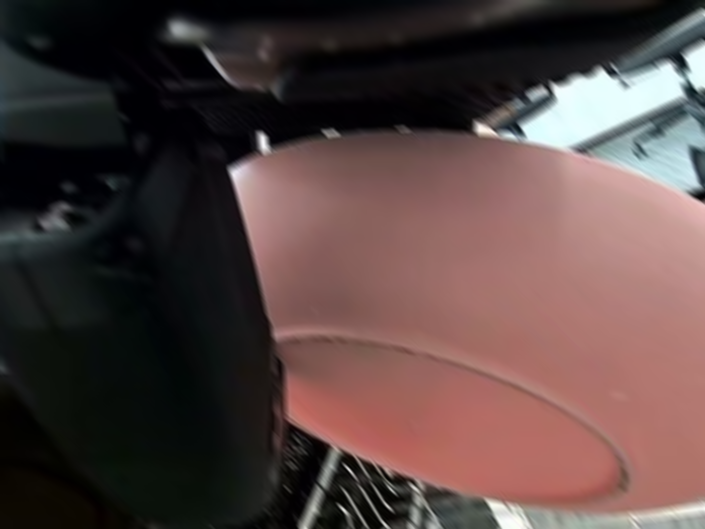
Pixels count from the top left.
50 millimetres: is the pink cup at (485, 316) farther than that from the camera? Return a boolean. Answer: true
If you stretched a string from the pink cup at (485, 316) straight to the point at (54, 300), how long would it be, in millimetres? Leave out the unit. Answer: 64
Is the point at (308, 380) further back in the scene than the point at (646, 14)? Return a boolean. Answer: true
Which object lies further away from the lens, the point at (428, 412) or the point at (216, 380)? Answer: point at (428, 412)
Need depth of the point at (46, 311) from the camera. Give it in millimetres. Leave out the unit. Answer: 48
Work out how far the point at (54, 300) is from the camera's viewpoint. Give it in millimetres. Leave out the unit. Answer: 47
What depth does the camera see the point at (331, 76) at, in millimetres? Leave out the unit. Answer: 55
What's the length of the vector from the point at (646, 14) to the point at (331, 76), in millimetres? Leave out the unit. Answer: 35
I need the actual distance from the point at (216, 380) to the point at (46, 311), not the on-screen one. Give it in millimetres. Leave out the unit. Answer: 23
